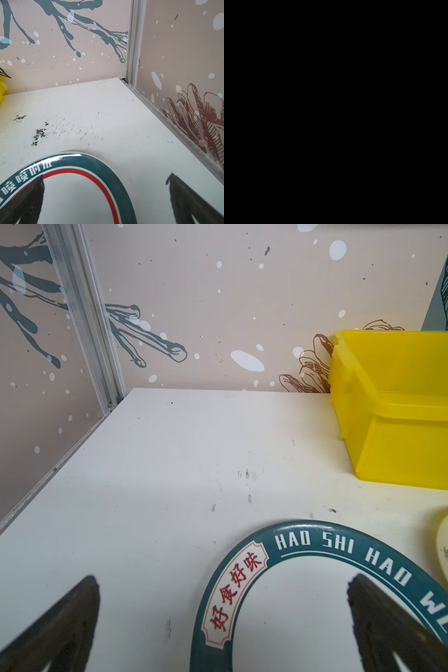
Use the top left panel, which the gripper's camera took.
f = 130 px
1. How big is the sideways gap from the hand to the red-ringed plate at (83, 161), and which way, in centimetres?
3.7 to the left
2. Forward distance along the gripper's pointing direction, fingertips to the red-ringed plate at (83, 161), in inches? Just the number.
3.6
